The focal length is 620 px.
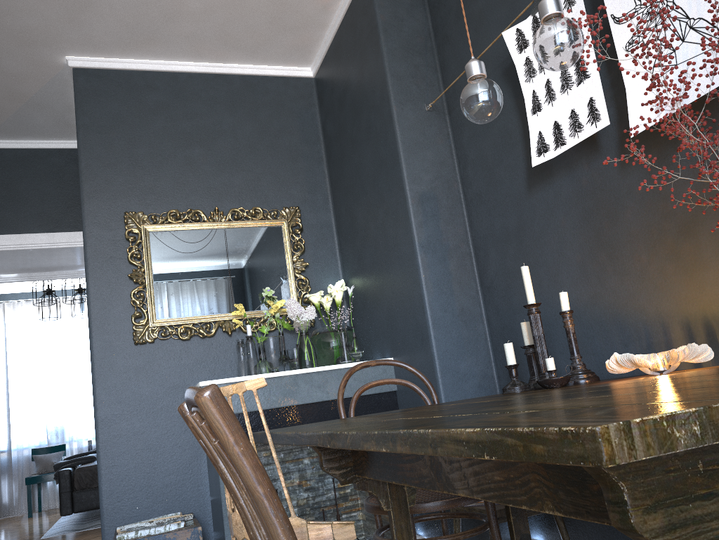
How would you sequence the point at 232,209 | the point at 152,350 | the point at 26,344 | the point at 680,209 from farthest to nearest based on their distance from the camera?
the point at 26,344
the point at 232,209
the point at 152,350
the point at 680,209

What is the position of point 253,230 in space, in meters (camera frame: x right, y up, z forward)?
(-0.65, 0.30, 3.82)

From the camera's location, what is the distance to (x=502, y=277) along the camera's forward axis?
2.80 meters

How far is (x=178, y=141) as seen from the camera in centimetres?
381

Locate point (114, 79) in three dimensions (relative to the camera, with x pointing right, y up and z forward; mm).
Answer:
(-1483, 1211, 3772)

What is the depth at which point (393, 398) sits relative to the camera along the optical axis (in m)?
3.26

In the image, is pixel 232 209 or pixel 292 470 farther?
pixel 232 209

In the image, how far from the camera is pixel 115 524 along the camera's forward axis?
3.23m

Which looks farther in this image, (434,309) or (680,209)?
(434,309)

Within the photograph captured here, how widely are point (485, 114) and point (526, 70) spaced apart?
3.01 feet

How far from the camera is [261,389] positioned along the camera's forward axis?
3034 millimetres

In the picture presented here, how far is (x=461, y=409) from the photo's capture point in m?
1.23

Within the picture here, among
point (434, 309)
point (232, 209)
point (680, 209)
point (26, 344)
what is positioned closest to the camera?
point (680, 209)

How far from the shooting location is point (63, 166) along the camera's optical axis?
466 cm

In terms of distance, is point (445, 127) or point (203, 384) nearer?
point (203, 384)

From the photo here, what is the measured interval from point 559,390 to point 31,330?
8.52 meters

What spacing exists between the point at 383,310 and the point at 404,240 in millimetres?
492

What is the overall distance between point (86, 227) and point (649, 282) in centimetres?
292

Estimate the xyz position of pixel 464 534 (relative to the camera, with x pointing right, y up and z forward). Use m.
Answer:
(0.32, -0.77, 1.88)

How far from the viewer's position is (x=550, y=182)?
2435mm

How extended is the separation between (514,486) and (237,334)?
2.81 metres

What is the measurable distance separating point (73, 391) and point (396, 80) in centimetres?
714

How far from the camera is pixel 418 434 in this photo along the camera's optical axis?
2.49ft
